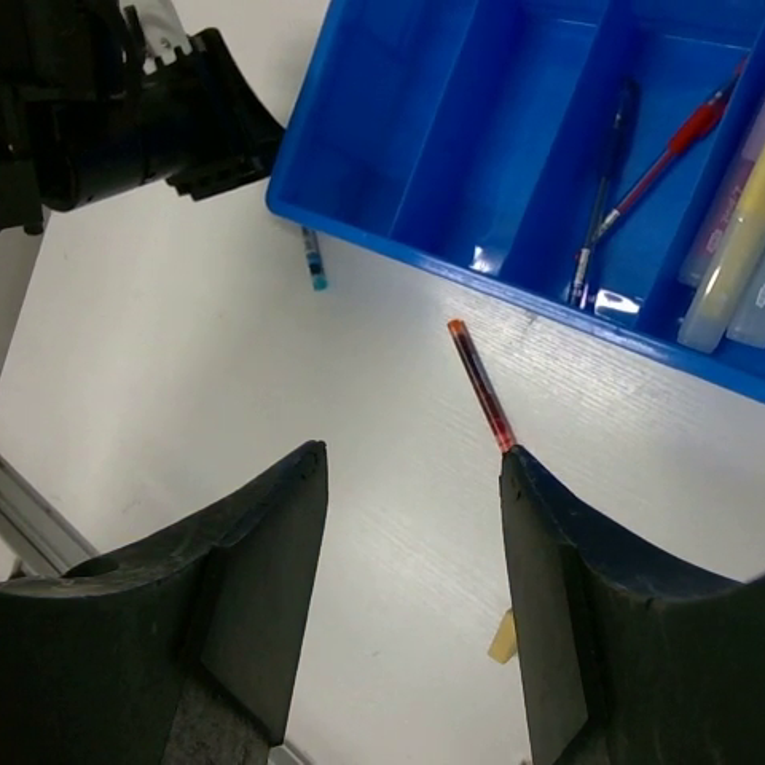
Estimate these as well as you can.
- Where along the depth axis is the blue tray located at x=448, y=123, counting from the camera?
- 15.8 inches
- Check whether the end effector's approach axis comes within 2 inches of the blue tray.
- no
- is the gripper right of the dark blue pen located at x=615, y=147
- no
- What's the camera's distance to the dark blue pen located at x=615, y=147?
- 15.3 inches
